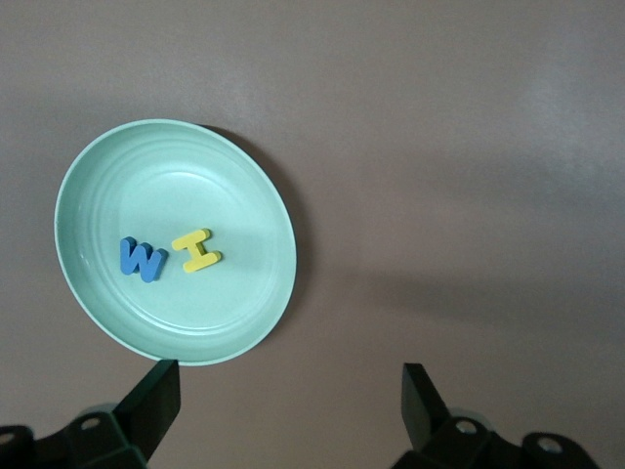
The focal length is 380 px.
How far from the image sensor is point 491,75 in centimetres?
25.9

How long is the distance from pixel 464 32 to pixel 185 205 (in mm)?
241

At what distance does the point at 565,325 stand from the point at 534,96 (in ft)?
0.580

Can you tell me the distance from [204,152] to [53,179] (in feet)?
0.474

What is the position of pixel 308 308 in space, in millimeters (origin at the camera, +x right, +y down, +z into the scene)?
(-6, 59, 320)

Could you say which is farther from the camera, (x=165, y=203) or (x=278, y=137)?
(x=165, y=203)

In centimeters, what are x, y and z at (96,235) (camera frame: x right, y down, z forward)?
(-18.6, -0.2, 31.9)

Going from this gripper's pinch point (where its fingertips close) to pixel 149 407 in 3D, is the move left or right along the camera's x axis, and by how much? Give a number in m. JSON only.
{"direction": "left", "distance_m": 0.044}

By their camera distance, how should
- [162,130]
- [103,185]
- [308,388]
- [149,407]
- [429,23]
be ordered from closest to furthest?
[149,407] < [429,23] < [162,130] < [103,185] < [308,388]

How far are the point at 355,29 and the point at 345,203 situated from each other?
12.3 centimetres

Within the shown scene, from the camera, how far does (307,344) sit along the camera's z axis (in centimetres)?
32.8

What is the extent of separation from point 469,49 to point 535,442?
247 millimetres

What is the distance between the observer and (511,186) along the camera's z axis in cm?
27.5

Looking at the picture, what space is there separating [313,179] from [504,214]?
145 millimetres

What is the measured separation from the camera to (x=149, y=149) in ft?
0.963

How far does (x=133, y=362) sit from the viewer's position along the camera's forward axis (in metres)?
0.358

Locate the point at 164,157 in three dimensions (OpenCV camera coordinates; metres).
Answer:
(-0.119, -0.063, 0.296)

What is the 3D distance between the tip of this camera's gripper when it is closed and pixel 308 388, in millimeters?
190

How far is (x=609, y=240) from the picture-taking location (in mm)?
275

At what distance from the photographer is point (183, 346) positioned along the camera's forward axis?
32.6 centimetres

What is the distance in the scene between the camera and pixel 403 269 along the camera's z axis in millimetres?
300

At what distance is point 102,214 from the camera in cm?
31.5

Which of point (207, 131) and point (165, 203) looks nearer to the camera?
point (207, 131)

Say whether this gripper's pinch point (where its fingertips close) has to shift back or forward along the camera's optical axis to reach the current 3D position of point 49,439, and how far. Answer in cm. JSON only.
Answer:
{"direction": "back", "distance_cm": 5.9}

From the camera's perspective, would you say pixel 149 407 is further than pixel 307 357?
No

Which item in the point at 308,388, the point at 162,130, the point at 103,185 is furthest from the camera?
the point at 308,388

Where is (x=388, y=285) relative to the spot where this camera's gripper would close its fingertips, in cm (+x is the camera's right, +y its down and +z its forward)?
(6.9, -2.4, 14.1)
